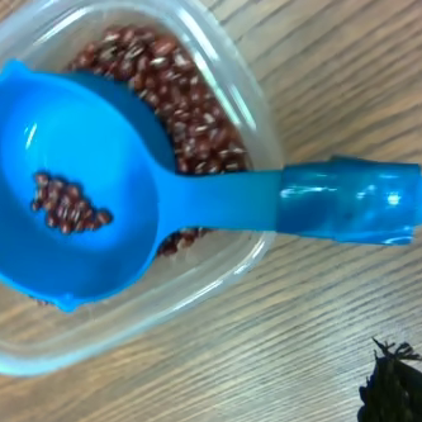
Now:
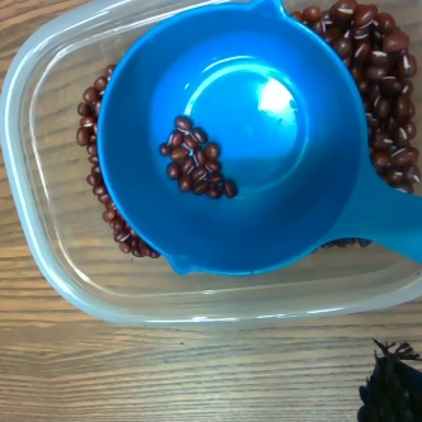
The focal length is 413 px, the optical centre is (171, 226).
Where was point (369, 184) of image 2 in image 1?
[166, 180]
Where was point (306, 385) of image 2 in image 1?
[267, 360]
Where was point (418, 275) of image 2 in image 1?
[252, 239]
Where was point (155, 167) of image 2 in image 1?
[34, 223]
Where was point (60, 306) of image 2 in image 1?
hidden
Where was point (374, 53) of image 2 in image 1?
[153, 62]
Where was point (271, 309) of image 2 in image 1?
[153, 314]
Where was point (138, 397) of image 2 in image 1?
out of view
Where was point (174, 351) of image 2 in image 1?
[141, 372]
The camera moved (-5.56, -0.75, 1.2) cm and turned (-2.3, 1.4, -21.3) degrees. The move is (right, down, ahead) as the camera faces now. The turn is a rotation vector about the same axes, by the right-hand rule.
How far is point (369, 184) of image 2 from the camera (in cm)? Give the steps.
Same point in image 1: (166, 180)
Lens distortion: small
With the camera's turn undone = (166, 180) rotated by (2.3, -1.4, 21.3) degrees = (176, 163)
Parallax in x = 176 − 369 = -193 px
Pixels from centre = 176 − 171 = 5 px
Depth = (focal length × move right − pixels from centre × move ahead) / parallax = (413 × (-5.56) − 5 × 1.2) / (-193) = (-2296.28 − 6) / (-193) = -2302.28 / (-193) = 11.9 cm
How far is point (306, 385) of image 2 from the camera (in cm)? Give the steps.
Same point in image 1: (267, 360)
Lens distortion: small
With the camera's turn undone = (267, 360) rotated by (2.3, -1.4, 21.3) degrees = (204, 365)
Parallax in x = 204 − 306 = -102 px
Pixels from centre = 204 − 171 = 33 px
Depth = (focal length × move right − pixels from centre × move ahead) / parallax = (413 × (-5.56) − 33 × 1.2) / (-102) = (-2296.28 − 39.6) / (-102) = -2335.88 / (-102) = 22.9 cm
